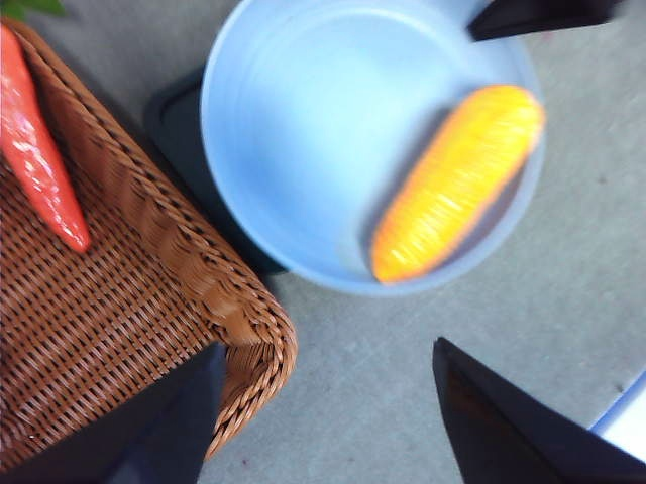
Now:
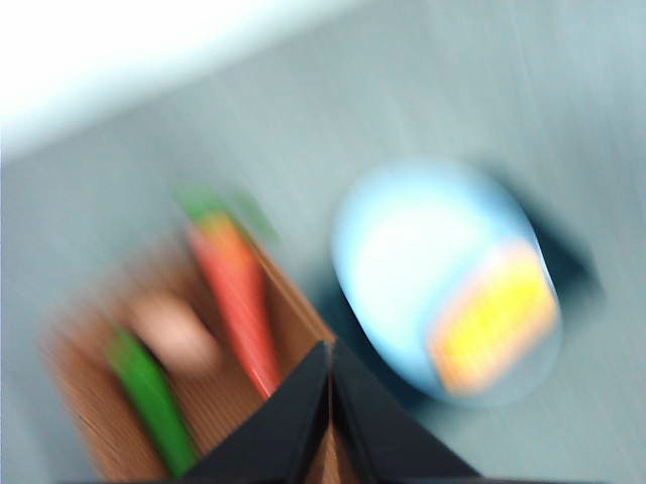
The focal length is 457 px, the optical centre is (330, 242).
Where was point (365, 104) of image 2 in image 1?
out of view
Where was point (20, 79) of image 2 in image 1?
out of view
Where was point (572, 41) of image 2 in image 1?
out of view
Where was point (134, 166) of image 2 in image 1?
out of view
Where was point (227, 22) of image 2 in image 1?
out of view
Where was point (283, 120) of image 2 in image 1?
out of view
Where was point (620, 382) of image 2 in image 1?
[522, 215]
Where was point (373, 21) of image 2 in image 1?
out of view
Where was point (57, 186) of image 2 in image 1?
out of view
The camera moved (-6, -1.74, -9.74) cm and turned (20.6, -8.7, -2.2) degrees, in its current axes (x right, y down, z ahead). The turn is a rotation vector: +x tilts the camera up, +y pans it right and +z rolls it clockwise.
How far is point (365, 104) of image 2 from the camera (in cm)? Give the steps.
In image 1: out of view, so can't triangulate
Estimated depth: about 60.7 cm
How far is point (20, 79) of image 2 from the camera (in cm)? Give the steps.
In image 1: out of view, so can't triangulate
Estimated depth: about 56.7 cm
